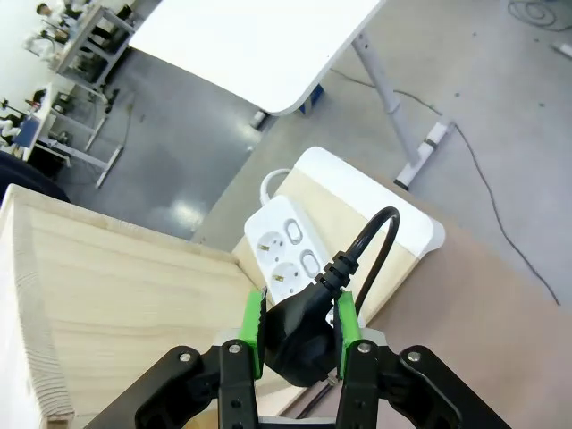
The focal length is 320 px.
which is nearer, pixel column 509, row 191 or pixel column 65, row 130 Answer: pixel column 509, row 191
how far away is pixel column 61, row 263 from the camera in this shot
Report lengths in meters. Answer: roughly 0.183 meters
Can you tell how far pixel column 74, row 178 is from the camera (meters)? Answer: roughly 3.621 meters
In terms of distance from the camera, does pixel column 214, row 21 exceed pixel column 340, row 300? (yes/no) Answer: yes
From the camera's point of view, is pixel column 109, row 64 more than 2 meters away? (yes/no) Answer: yes
